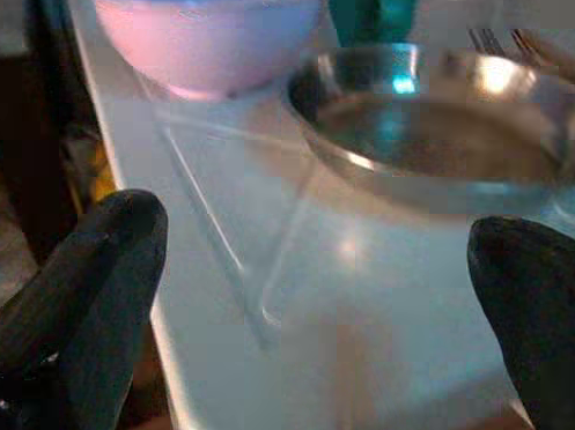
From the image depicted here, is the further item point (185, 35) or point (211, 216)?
point (185, 35)

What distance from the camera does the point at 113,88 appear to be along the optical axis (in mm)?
302

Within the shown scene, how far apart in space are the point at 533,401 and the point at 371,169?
4.30 inches

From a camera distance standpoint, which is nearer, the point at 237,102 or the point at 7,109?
the point at 237,102

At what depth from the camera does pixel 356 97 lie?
275mm

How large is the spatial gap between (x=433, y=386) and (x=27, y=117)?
0.449m

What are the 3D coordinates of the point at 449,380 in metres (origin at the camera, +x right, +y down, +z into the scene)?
(0.050, 0.051, 0.147)

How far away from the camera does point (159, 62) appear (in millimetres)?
255

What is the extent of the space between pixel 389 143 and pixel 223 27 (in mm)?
105

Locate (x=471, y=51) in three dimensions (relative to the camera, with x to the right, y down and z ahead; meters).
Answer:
(0.107, -0.096, 0.270)

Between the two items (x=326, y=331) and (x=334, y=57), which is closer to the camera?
(x=326, y=331)

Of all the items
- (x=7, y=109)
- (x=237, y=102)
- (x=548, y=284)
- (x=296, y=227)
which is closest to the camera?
(x=548, y=284)

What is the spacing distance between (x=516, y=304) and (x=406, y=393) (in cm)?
7.0

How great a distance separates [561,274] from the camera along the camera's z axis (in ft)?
0.238

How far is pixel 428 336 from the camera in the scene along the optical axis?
158 millimetres

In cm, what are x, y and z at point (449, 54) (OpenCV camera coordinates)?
(9.6, -9.5, 27.5)

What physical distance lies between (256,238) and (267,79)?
12.9 centimetres

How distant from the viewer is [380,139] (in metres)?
0.252

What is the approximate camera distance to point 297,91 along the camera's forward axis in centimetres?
24.3

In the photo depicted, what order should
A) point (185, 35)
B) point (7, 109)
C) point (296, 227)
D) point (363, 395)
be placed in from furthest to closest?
point (7, 109)
point (185, 35)
point (296, 227)
point (363, 395)

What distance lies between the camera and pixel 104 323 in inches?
2.71

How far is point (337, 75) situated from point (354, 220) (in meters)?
0.109

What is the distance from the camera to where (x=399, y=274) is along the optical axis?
17.9 centimetres
